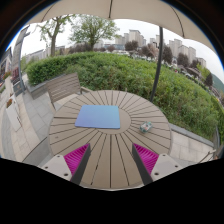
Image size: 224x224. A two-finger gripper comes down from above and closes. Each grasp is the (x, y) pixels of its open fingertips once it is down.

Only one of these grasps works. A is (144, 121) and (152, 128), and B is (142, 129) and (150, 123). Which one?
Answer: A

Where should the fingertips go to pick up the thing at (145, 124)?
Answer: [[141, 123], [150, 130]]

